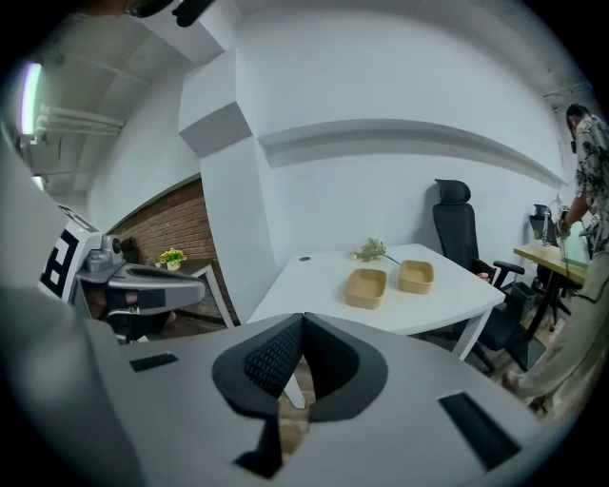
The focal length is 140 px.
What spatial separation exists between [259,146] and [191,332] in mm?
1896

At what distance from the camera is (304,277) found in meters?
0.610

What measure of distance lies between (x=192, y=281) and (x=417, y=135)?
130.0 centimetres

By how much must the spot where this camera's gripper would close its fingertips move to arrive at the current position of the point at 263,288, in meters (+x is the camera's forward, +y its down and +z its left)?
(0.778, 0.251, 0.256)

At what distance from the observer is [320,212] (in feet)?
2.959

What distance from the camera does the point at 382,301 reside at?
376 mm

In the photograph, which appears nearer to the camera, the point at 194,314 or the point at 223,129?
the point at 223,129

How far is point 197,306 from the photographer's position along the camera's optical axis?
133.3 cm

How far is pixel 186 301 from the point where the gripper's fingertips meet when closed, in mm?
122

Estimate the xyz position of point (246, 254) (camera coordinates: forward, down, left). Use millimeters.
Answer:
(843, 79, 349)

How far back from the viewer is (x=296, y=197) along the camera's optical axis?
0.902 m

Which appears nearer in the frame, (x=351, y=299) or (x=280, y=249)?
(x=351, y=299)

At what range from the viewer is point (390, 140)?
28.80 inches

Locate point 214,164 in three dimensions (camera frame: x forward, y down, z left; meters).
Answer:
(0.739, -0.479, 0.551)

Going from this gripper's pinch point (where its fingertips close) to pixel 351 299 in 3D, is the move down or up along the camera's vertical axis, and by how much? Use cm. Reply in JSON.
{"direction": "down", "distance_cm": 11.3}

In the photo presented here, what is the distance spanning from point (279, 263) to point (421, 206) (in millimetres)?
1011

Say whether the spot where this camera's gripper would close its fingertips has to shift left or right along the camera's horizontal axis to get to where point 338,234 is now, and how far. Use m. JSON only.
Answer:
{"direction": "right", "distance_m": 0.230}

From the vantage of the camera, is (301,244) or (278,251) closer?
(278,251)

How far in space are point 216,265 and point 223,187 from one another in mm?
723

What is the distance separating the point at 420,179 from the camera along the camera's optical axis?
2.477 ft

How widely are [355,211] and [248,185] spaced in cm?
65.6

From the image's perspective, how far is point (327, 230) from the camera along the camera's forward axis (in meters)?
0.920

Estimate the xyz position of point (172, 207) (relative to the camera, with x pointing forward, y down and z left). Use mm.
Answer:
(1088, -329, 1273)

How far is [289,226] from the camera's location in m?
0.950

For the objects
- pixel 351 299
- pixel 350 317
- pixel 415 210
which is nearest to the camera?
pixel 350 317

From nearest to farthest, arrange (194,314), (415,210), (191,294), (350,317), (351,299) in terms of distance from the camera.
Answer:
(191,294), (350,317), (351,299), (415,210), (194,314)

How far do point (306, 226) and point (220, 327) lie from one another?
1434 millimetres
